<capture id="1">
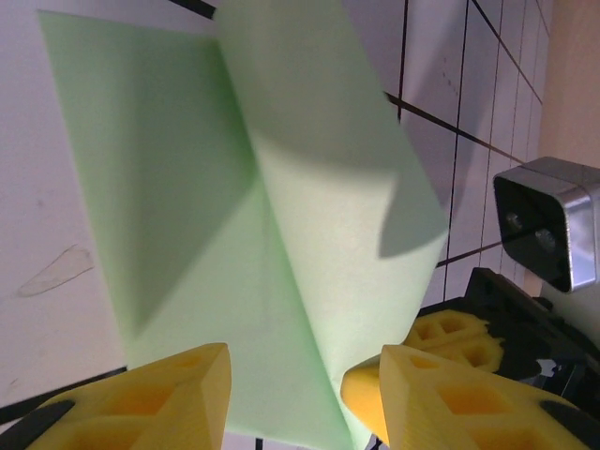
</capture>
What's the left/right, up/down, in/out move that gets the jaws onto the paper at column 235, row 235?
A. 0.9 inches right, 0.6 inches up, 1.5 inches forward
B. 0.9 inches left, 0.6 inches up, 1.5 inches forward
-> B.
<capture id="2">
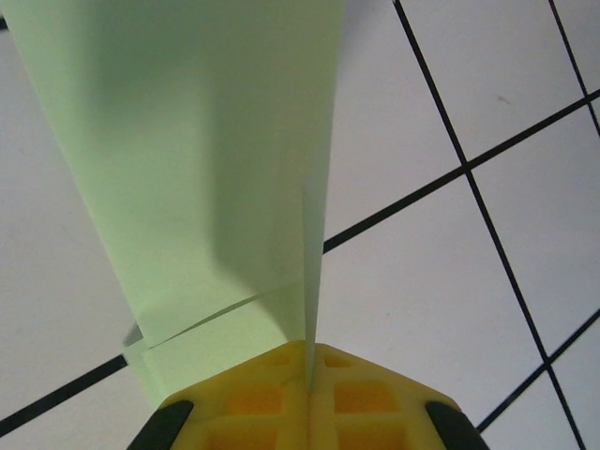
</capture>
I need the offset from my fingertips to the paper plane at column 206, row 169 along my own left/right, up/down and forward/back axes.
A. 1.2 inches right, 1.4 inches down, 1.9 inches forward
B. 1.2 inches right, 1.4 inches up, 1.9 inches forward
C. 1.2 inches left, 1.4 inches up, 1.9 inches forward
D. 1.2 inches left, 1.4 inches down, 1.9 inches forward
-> C.
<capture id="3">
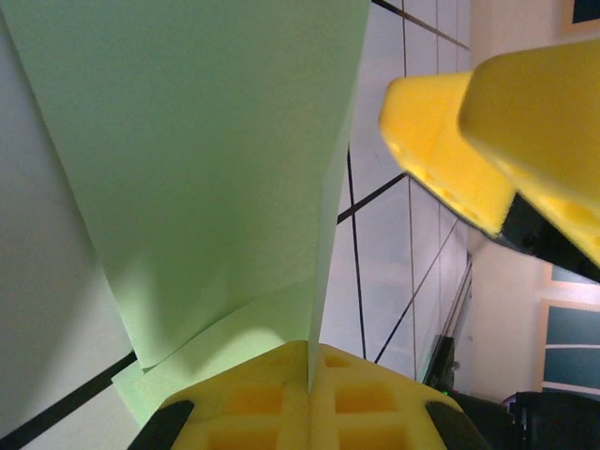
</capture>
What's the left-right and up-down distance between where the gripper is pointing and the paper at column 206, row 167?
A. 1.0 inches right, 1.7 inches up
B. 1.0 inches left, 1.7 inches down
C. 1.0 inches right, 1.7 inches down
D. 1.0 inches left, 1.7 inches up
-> D.
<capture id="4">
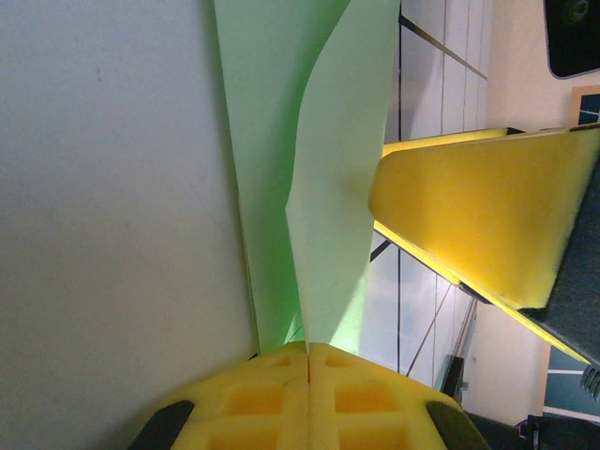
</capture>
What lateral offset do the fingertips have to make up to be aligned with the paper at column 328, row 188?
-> 0.3 inches right.
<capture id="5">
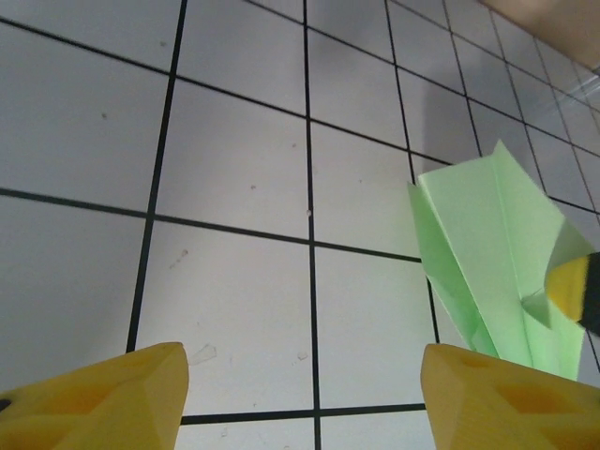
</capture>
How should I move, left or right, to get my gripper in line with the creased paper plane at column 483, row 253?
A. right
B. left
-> A.
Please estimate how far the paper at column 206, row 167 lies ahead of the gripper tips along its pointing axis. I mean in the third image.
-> 1.0 inches.
